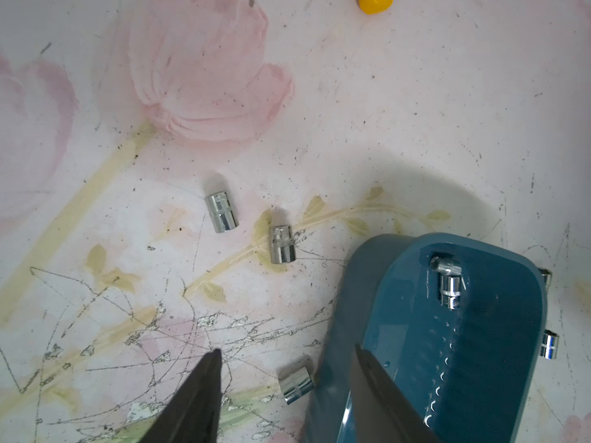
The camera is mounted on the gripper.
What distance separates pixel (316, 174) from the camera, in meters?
0.222
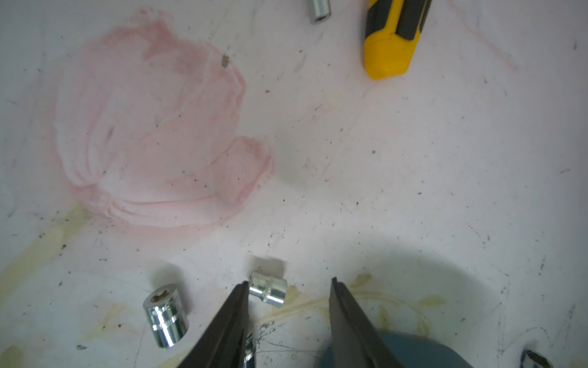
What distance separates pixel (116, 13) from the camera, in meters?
0.104
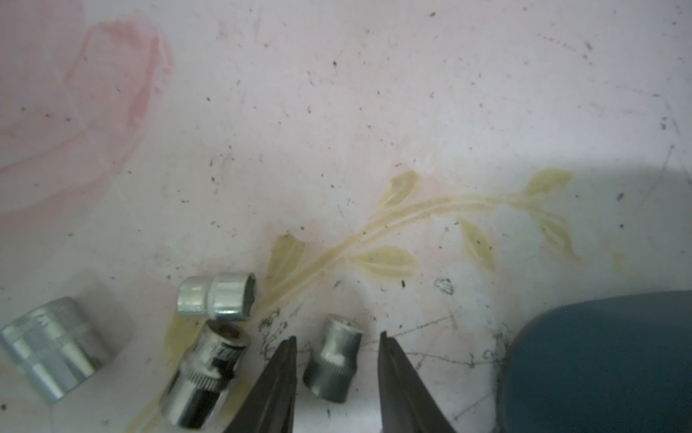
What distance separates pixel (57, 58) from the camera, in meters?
0.089
